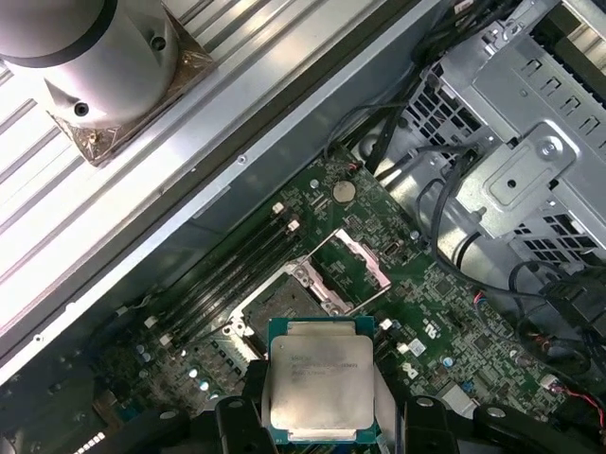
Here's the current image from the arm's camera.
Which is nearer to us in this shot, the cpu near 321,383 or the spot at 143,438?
the spot at 143,438

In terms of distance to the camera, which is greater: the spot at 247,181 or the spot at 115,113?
the spot at 115,113

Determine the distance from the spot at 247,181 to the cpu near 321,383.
~0.145 m

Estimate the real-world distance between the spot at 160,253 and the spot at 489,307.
~0.278 m

